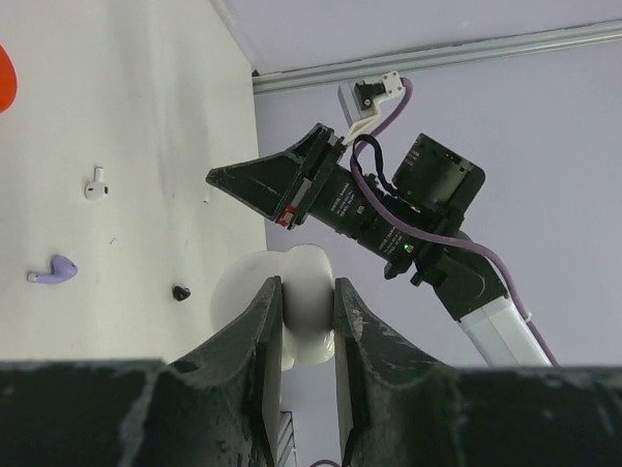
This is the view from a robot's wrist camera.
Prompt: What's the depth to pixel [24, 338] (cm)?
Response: Roughly 24.0 cm.

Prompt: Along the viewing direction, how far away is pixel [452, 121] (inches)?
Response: Roughly 33.5 in.

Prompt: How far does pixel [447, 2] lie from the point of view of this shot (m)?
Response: Roughly 0.707 m.

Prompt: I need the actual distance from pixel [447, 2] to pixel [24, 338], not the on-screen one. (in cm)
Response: Roughly 78.4 cm.

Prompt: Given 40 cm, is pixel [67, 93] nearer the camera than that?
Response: Yes.

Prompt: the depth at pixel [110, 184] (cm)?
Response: Roughly 33.8 cm.

